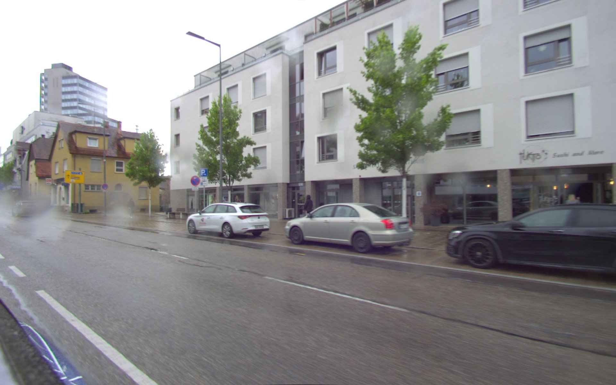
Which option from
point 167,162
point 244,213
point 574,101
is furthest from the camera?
point 167,162

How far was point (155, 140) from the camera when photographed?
3189cm

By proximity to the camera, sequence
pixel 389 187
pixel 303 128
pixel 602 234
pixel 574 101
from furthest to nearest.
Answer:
1. pixel 303 128
2. pixel 389 187
3. pixel 574 101
4. pixel 602 234

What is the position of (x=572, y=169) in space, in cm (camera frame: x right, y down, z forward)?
(1255, -99, 1493)

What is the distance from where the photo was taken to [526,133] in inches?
592

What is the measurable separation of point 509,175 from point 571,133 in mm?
2845

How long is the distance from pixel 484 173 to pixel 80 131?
44.9m

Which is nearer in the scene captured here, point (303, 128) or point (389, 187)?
point (389, 187)

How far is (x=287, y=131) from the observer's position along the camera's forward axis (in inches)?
1020

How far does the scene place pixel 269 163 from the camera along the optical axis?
26273mm

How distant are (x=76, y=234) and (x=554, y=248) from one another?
57.3 feet

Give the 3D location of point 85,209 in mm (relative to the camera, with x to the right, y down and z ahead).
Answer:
(-25468, 2008, 37411)

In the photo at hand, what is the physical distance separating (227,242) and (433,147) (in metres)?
9.78

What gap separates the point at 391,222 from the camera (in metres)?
9.04

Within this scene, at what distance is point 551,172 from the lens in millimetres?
15281

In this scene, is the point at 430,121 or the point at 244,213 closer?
the point at 244,213

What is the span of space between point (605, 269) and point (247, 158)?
19.7m

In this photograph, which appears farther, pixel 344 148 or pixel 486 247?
pixel 344 148

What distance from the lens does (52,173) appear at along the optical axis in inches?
1941

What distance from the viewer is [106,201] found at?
129ft

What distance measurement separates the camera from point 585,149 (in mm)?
13566

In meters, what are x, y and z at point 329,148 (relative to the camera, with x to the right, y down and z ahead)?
(2.13, -3.34, 25.77)

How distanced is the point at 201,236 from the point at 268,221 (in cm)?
322
